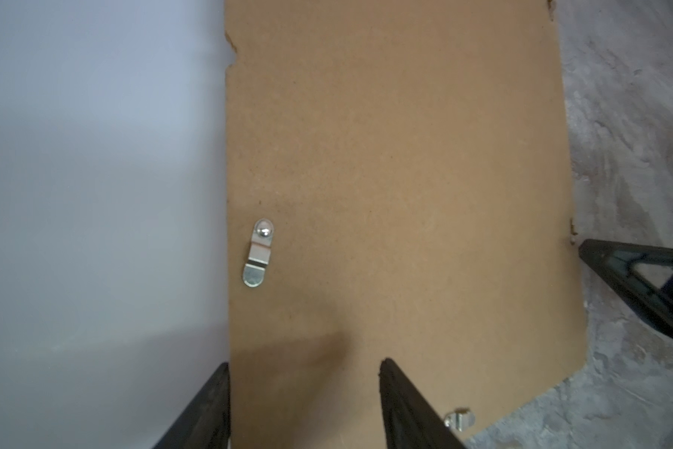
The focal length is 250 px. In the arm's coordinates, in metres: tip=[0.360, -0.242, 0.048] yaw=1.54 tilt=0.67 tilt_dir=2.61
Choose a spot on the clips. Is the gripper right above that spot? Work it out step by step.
Clips: at (258, 253)
Where the gripper would land: (295, 367)
Offset right in the picture ≈ -0.017 m
Offset up in the picture ≈ 0.043 m
Picture right, in the arm's axes = (cos(yaw), sin(yaw)) = (cos(1.54), sin(1.54)) = (0.031, 1.000)
Picture up, in the arm's axes = (-sin(yaw), cos(yaw)) = (-1.000, 0.031)
Move = offset right * picture right + offset up * picture up = -0.017 * (0.031, 1.000) + 0.043 * (-1.000, 0.031) = (-0.044, -0.016) m
Goal = tip + move = (0.360, -0.242) + (-0.044, -0.016) = (0.316, -0.258) m
Distance to move = sqrt((-0.044)^2 + (-0.016)^2) = 0.047 m
Lined up (within 0.02 m)? 0.047 >= 0.02, so no
